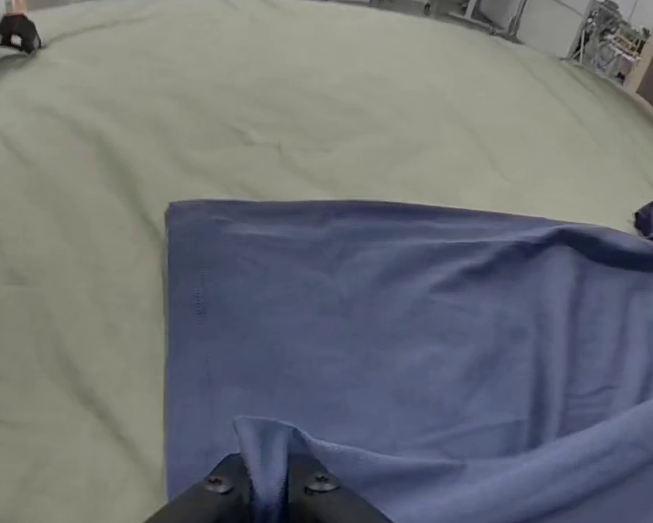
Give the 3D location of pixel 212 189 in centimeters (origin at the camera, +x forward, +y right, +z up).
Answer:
(25.6, -7.7, 5.0)

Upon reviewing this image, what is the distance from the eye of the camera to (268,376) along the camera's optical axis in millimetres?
174

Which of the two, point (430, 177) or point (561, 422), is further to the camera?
point (430, 177)

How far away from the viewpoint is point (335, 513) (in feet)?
0.232

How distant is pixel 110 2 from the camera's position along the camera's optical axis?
0.604m

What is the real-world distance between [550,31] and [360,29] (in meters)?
2.702

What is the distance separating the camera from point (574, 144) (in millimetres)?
448

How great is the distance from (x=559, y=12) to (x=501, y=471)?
3208 millimetres

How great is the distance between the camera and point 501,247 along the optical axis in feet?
0.828

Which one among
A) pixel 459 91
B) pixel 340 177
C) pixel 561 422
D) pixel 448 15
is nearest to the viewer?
pixel 561 422

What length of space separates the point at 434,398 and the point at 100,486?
161 millimetres

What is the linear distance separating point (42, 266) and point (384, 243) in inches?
8.28

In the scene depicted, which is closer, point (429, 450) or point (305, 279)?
point (429, 450)

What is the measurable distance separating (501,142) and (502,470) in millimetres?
345

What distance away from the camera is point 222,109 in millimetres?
331

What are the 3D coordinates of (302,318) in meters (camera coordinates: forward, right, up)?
(0.199, -0.012, -0.030)

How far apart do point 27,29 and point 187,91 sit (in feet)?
1.164

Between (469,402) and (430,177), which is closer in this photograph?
(469,402)

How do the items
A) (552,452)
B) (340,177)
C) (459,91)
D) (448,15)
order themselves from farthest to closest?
(448,15) → (459,91) → (340,177) → (552,452)

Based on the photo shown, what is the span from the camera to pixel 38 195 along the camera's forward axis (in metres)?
0.227

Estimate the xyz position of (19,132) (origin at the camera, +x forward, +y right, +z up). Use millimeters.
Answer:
(277, -282, 129)

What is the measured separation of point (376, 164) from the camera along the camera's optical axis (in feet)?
1.016

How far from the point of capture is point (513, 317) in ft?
0.732
